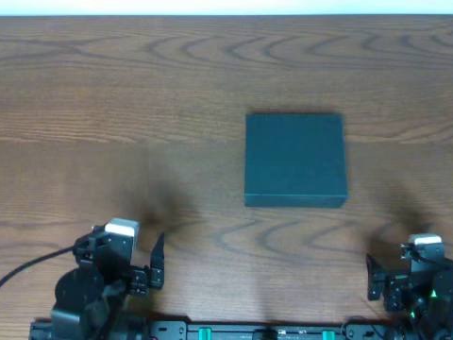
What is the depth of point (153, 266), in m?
0.652
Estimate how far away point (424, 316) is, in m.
0.624
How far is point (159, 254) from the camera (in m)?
0.647
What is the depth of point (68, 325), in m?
0.492
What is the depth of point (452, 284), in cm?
56.8
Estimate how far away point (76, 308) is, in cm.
49.4
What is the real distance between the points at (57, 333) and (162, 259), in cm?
17.6
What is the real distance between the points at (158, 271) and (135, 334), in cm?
12.8
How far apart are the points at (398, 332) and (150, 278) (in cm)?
40.5
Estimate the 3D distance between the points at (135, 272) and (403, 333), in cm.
43.1
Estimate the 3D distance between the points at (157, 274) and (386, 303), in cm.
36.6
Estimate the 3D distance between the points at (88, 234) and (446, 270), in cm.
52.2
